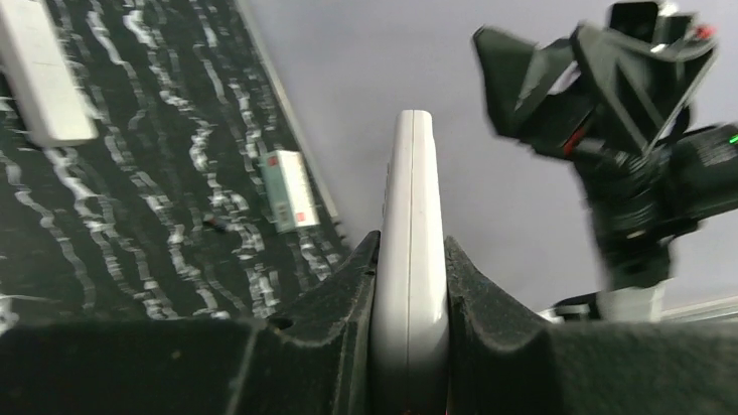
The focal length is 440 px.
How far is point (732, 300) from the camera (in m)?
0.79
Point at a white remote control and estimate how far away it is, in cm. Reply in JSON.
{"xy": [411, 183], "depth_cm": 12.9}
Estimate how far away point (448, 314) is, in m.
0.09
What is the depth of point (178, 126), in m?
0.48
